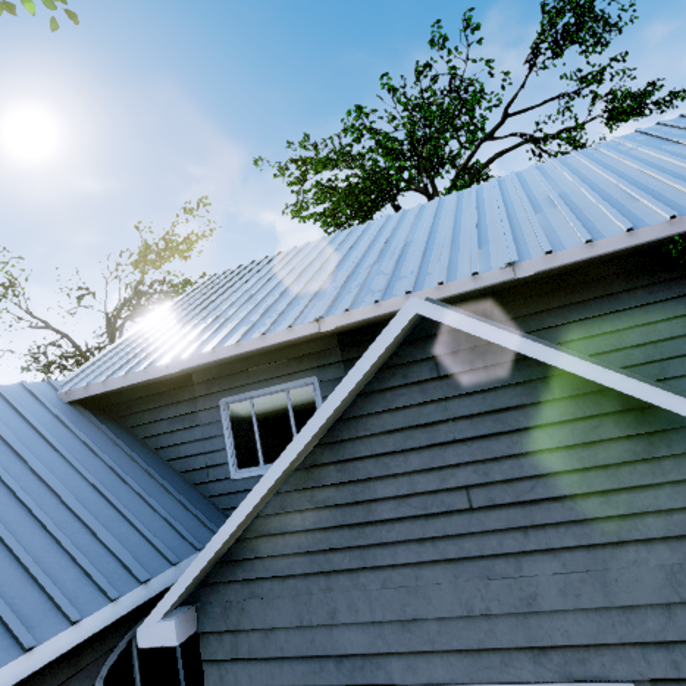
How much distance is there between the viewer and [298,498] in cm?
474

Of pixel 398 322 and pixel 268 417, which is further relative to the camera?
pixel 268 417

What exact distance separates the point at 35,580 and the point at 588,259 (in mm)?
7723

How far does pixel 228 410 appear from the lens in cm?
875

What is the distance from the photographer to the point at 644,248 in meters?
5.89

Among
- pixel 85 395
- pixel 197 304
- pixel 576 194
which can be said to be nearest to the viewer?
pixel 576 194

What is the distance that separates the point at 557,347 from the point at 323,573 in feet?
9.75

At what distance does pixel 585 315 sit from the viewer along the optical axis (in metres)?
6.31

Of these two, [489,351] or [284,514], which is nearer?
[489,351]

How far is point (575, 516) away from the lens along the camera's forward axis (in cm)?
373

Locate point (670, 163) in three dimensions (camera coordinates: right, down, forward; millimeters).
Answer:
(5479, -2995, 7201)

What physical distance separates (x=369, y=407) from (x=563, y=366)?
5.78ft

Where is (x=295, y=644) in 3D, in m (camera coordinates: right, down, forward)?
(-0.41, 2.76, 4.71)

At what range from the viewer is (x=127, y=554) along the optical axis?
6949 mm

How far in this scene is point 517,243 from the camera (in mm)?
6785

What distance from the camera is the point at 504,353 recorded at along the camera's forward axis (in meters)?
3.94

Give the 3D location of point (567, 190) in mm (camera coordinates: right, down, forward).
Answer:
(4170, -2838, 8179)

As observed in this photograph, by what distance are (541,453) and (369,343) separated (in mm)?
4075

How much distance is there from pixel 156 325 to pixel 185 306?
2.75ft

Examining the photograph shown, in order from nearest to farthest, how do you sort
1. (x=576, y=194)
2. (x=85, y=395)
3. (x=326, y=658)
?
(x=326, y=658) → (x=576, y=194) → (x=85, y=395)

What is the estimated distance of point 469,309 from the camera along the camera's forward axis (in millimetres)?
6967

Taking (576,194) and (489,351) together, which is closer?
(489,351)

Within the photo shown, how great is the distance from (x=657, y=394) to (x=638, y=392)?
0.40 feet
